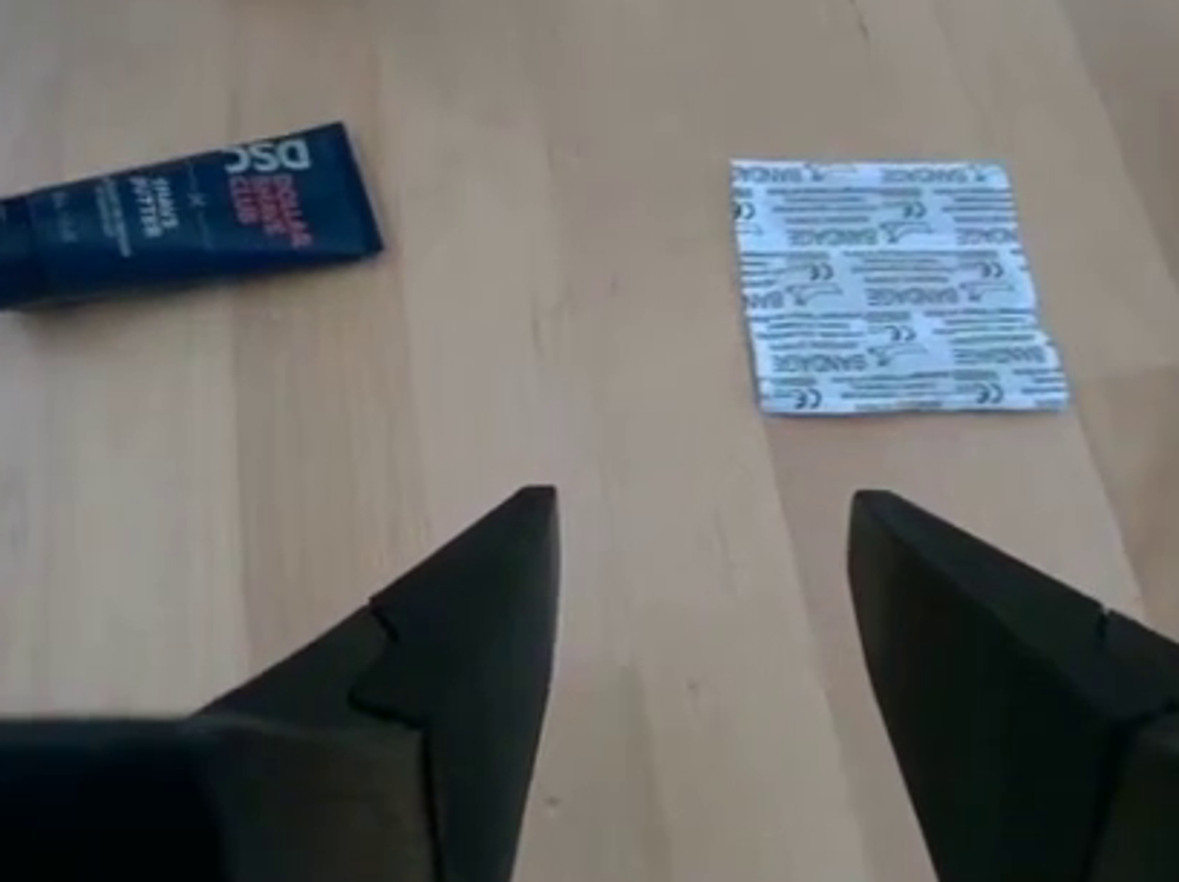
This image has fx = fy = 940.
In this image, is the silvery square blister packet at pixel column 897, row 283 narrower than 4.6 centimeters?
Nope
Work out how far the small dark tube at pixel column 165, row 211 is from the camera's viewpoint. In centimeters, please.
24.6 centimeters
